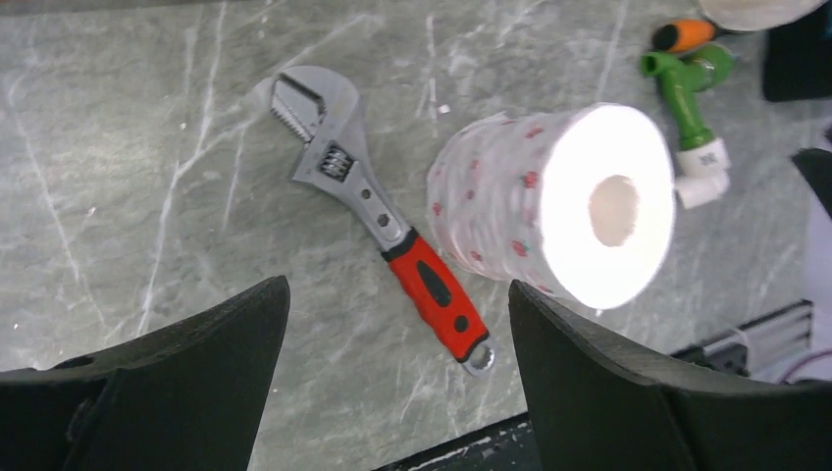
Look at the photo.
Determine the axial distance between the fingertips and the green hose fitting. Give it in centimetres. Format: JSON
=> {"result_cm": 27.8}
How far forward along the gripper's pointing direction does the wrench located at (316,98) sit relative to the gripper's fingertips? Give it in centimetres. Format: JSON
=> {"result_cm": 13.6}
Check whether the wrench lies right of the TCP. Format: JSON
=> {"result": false}
